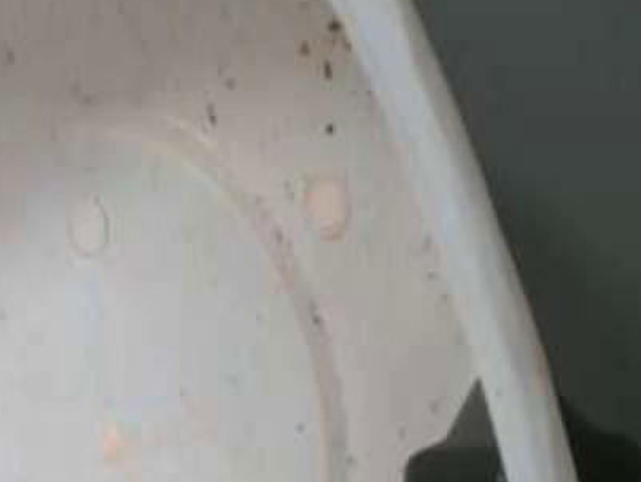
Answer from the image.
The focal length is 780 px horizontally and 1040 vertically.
Depth of the surface at (113, 253) from the viewer? Give it in cm. Reply in plain English. About 18.5 centimetres.
Camera distance of the surface at (409, 309)? Give it in cm. Reply in plain English. 15.9 centimetres from the camera.
So how far away from us is the surface at (80, 229) in this picture? Give it in cm. Reply in plain English. Roughly 18.8 centimetres from the viewpoint.
In this image, is the surface at (196, 344) over 8 centimetres away from the camera? yes
Determine whether the surface at (226, 53) or the surface at (613, 120) is closer to the camera. Reply in plain English. Closer: the surface at (226, 53)
Let me know the depth of the surface at (43, 89). Give it in cm. Reply in plain English. Depth: 18.6 centimetres.
Measure how far the surface at (226, 53) and the surface at (113, 253) are from each other. Give it in cm. Reply in plain English. Estimated: 4.5 centimetres.
